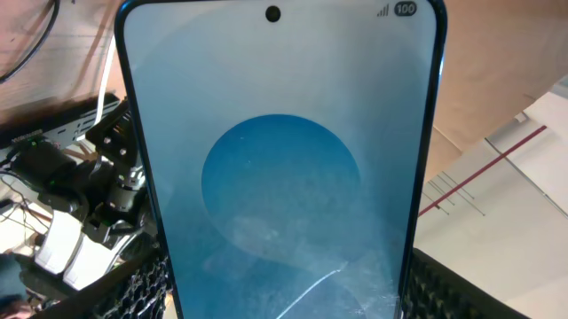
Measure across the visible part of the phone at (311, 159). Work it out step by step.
Actual size ≈ 7.8 cm
Opposite edges: (143, 159), (425, 159)
Size in the image = 425 - 143 = 282 px
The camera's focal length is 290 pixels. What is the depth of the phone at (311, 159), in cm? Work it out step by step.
Distance = focal length · actual size / size in the image = 290 · 7.8 / 282 = 8.0 cm
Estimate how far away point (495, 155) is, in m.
2.475
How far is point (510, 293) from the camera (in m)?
2.019
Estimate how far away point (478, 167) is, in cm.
257.5
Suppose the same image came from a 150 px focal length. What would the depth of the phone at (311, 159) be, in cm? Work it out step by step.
Distance = focal length · actual size / size in the image = 150 · 7.8 / 282 = 4.1 cm
